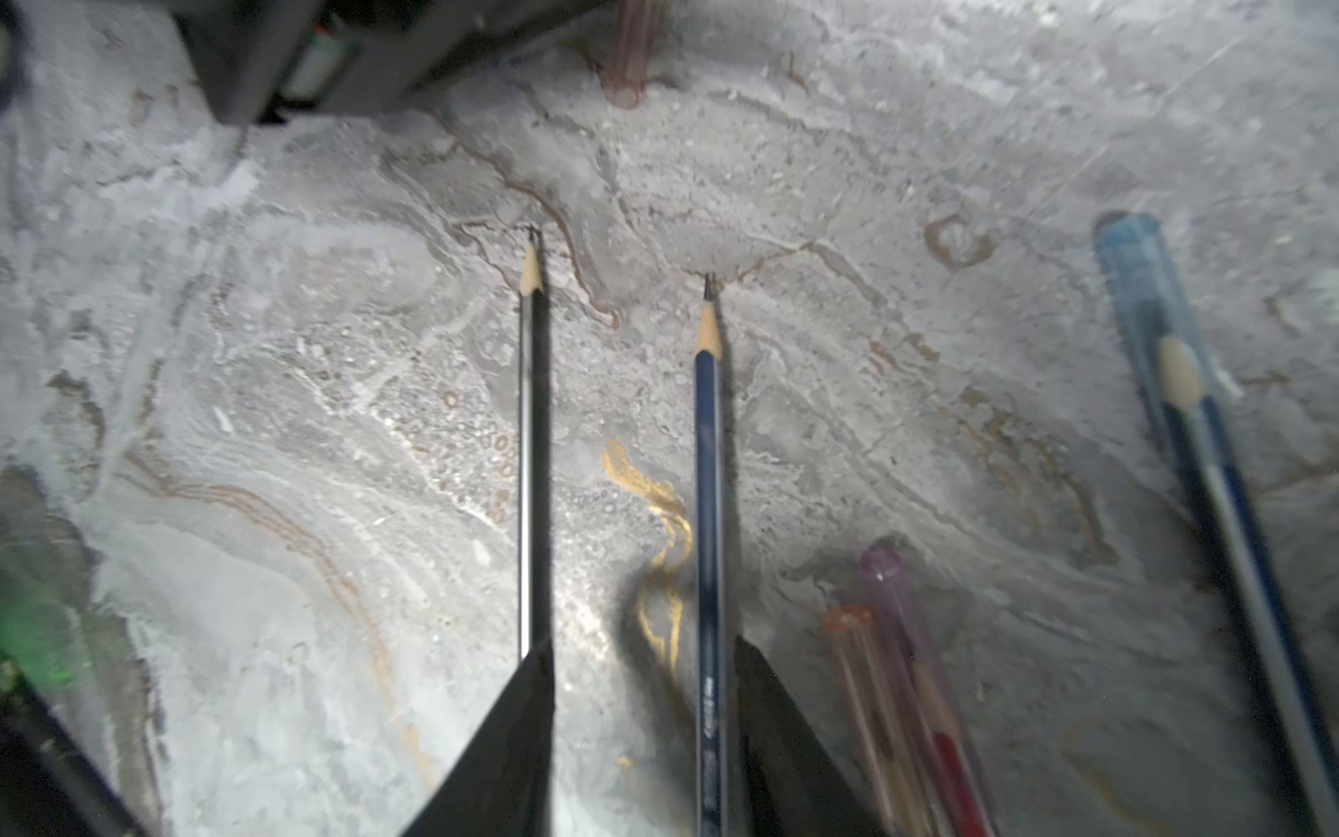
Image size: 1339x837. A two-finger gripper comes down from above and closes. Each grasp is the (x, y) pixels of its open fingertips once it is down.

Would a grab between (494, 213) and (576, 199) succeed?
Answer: No

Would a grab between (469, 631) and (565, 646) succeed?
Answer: No

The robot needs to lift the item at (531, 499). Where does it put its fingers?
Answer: [[489, 429], [576, 425]]

